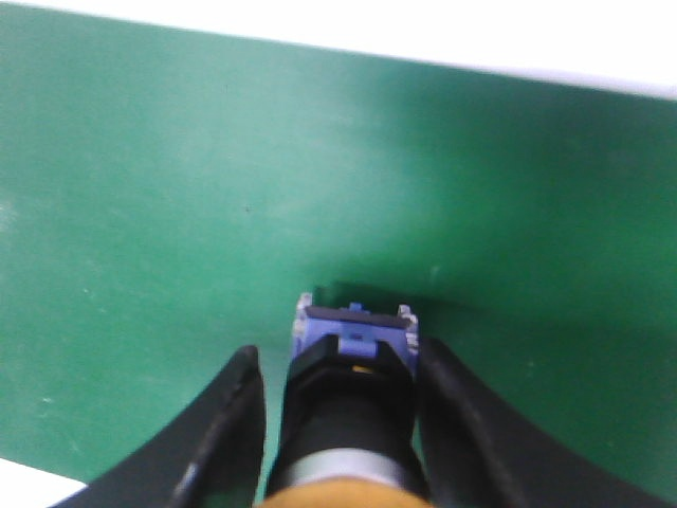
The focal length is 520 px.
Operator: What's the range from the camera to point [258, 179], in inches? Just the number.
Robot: 5.4
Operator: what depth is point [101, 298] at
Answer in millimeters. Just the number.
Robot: 159
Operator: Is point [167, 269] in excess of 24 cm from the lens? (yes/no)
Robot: no
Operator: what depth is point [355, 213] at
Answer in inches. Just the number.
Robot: 5.3
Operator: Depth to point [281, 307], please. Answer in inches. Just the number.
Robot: 5.8
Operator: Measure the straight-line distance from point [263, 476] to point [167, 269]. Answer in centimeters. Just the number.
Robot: 6.9
